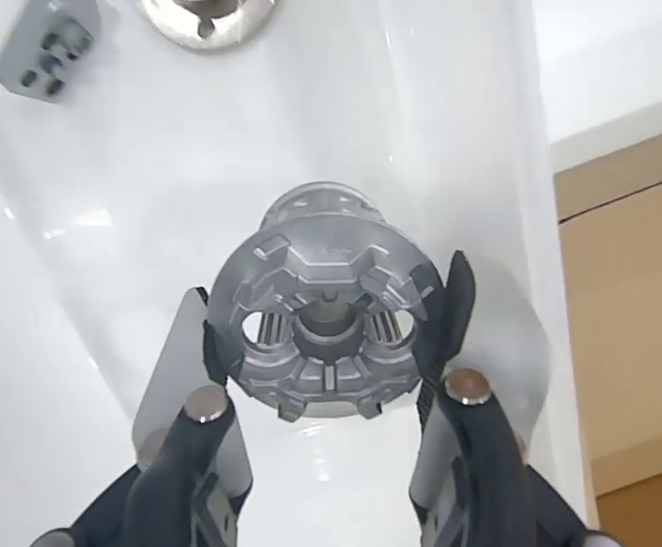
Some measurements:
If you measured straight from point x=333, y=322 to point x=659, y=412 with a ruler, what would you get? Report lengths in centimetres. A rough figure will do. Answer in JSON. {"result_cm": 24}
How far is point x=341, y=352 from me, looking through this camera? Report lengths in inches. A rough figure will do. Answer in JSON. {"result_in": 5}
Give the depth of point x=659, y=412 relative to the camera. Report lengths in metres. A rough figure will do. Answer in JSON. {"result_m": 0.25}
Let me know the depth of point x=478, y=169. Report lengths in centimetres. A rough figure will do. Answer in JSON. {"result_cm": 20}
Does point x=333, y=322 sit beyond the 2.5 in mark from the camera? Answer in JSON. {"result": true}
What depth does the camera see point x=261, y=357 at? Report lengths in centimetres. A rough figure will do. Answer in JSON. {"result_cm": 11}
